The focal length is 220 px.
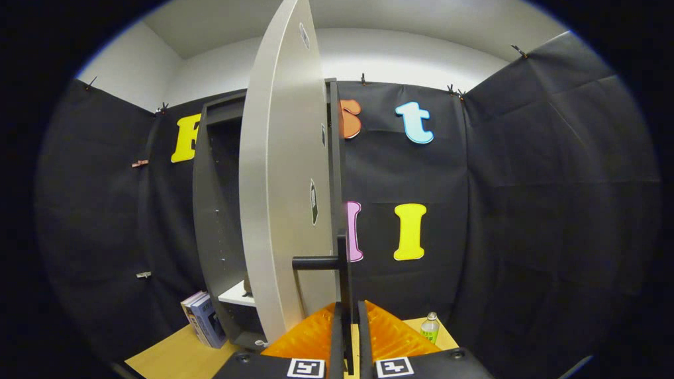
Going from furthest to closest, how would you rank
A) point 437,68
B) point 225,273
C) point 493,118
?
1. point 437,68
2. point 493,118
3. point 225,273

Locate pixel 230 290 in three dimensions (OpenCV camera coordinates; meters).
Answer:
(-0.334, 0.341, 0.537)

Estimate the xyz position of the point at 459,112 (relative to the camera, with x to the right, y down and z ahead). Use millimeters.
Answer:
(700, -538, 1054)

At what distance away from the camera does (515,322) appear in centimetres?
53.5

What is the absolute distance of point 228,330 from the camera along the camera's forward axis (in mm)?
467

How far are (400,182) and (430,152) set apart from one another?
25.5cm

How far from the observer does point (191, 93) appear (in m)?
1.038

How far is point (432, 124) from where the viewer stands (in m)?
1.056

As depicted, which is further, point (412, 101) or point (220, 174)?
point (412, 101)

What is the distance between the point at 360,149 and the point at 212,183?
68.0cm

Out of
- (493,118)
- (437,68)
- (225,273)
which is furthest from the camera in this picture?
(437,68)

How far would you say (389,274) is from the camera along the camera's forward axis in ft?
3.124

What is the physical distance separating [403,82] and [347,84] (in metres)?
0.337

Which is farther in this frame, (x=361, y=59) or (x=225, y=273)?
(x=361, y=59)

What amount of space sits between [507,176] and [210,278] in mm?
1214

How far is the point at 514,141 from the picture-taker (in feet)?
2.307

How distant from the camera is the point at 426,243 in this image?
3.207 feet

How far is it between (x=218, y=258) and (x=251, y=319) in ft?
0.952

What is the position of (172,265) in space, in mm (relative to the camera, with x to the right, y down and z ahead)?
(-848, 406, 802)

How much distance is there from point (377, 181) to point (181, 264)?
3.540 ft

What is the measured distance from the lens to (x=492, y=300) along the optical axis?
73.9cm

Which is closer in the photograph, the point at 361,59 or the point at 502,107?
the point at 502,107

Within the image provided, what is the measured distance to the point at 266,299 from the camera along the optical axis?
0.101m
